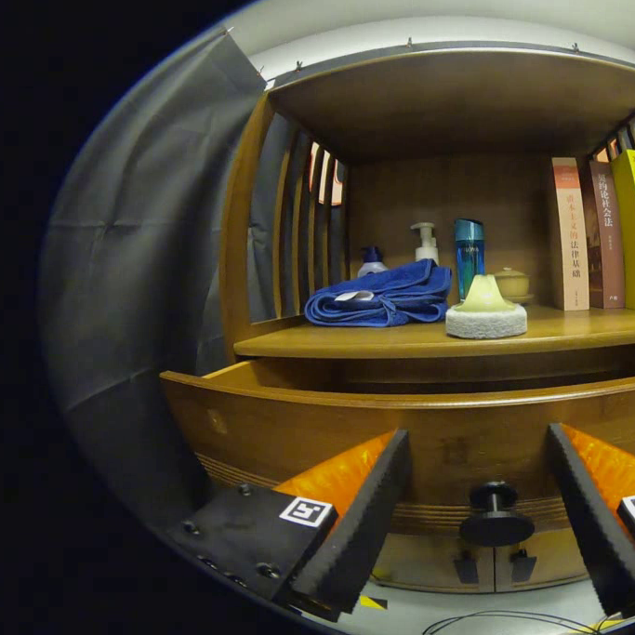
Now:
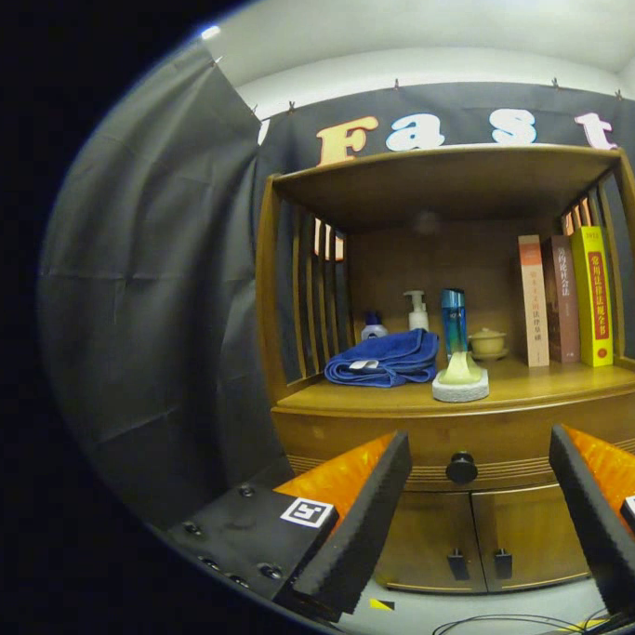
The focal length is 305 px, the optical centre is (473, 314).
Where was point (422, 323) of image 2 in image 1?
[431, 257]
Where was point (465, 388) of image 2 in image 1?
[496, 316]
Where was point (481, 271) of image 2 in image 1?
[502, 207]
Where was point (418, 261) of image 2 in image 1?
[430, 195]
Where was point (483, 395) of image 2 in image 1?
[519, 330]
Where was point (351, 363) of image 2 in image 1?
[338, 296]
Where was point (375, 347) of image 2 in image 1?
[371, 279]
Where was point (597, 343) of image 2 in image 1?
out of view
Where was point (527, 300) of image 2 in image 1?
[563, 228]
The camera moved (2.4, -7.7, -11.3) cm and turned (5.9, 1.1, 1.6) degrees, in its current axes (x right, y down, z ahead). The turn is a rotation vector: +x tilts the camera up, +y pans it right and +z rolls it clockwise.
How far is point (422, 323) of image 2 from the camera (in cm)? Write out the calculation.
In image 1: (431, 257)
Lens distortion: too large to triangulate
Depth by eye ≈ 69.1 cm
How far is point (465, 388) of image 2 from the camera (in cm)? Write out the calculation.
In image 1: (496, 316)
Lens distortion: too large to triangulate
Depth by eye ≈ 37.7 cm
